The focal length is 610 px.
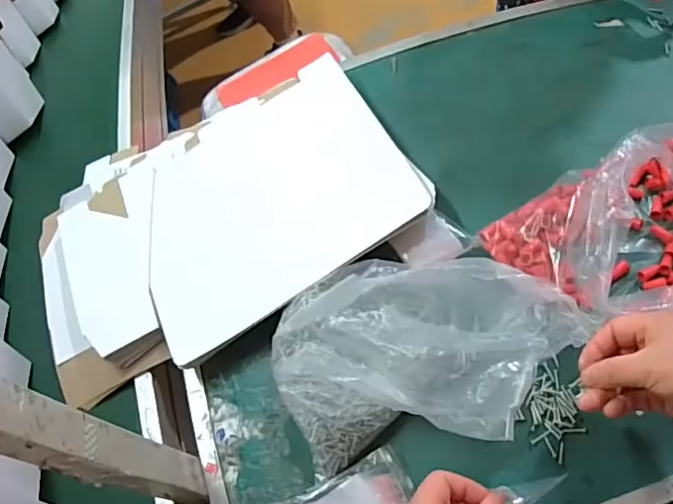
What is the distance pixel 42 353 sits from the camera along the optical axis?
0.666 meters

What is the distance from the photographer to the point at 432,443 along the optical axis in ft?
1.620

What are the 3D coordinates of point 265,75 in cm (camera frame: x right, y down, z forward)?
(-14.2, -33.8, 112.9)

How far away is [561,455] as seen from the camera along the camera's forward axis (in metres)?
0.460

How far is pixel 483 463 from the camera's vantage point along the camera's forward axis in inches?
18.78

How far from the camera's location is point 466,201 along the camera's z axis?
604 millimetres

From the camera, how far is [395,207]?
560mm

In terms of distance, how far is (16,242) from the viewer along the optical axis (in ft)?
2.583

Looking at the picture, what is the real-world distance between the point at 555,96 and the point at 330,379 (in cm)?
39.8

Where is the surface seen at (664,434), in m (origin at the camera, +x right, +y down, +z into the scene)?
(0.274, 0.146, 0.440)

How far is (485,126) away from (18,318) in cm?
61.2

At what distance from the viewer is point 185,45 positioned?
2.098 m

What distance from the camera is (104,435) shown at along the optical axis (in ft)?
1.408

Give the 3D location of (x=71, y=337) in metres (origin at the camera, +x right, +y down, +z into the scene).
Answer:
(-0.307, 0.082, 0.651)
